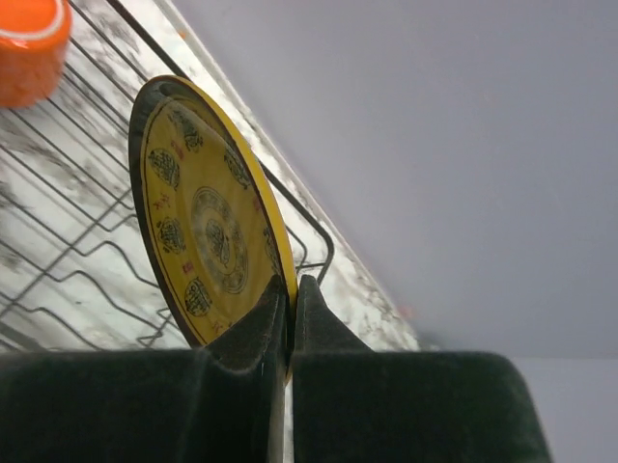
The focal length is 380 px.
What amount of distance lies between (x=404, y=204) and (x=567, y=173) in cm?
19.4

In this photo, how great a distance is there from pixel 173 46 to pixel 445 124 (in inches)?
13.72

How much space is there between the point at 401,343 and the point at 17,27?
0.614 meters

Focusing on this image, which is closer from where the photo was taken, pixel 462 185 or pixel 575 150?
pixel 575 150

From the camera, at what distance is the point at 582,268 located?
465 mm

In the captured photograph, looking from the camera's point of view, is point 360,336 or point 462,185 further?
point 360,336

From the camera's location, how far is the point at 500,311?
1.874ft

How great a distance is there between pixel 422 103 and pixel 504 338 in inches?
15.94

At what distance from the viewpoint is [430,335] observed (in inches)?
26.95

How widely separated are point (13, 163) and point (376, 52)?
1.223ft

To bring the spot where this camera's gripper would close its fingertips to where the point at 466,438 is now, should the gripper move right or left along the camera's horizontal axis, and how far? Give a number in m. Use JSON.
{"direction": "right", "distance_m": 0.018}

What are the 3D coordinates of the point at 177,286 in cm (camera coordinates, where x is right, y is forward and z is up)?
(-8.0, 22.5, -3.2)

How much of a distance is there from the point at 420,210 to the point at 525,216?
0.129 m

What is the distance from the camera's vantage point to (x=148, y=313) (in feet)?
1.242

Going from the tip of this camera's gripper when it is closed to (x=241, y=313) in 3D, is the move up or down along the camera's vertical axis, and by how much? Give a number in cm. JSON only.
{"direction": "down", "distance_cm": 2.0}

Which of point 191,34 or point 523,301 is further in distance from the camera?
point 523,301

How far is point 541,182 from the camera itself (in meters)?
0.423

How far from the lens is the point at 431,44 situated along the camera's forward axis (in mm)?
386

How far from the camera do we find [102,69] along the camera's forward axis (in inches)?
15.91

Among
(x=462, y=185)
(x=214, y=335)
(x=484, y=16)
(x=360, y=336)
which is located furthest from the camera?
(x=360, y=336)

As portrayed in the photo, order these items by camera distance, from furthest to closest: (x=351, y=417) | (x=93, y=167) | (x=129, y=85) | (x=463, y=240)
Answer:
(x=463, y=240) → (x=129, y=85) → (x=93, y=167) → (x=351, y=417)

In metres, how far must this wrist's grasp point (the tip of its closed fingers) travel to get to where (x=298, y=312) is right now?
0.045

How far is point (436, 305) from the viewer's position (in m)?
0.627

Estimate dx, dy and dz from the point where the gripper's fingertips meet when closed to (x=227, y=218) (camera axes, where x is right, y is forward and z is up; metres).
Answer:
(-0.033, 0.028, 0.027)

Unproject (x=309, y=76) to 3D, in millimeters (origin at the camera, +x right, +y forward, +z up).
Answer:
(-3, 472, 196)

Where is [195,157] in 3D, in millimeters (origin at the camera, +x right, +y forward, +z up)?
(-55, 179, 36)

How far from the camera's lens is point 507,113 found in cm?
39.4
